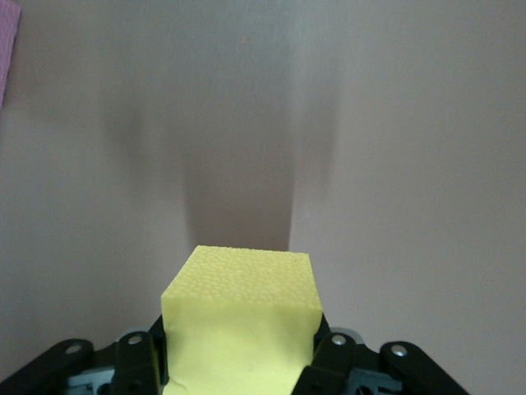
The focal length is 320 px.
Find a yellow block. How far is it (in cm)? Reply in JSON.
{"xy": [242, 309], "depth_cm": 11.6}
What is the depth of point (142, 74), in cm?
19.4
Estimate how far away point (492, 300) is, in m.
0.238
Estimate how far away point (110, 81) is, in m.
0.194
